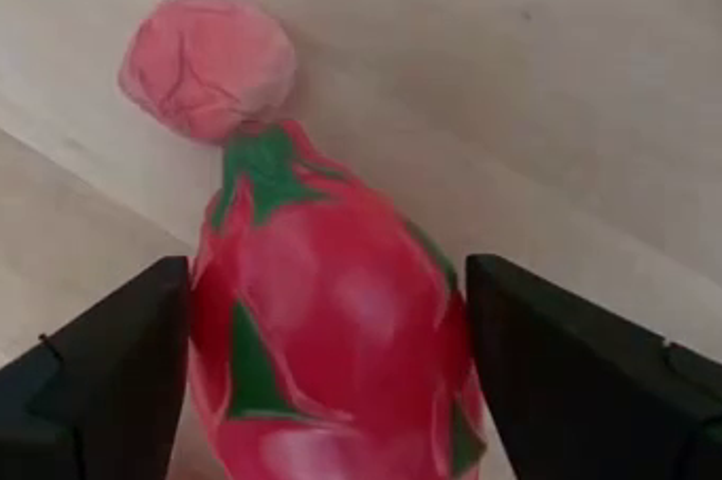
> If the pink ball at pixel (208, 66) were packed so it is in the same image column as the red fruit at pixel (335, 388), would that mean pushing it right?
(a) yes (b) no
a
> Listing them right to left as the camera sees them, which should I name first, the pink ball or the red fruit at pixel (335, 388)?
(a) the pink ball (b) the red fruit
b
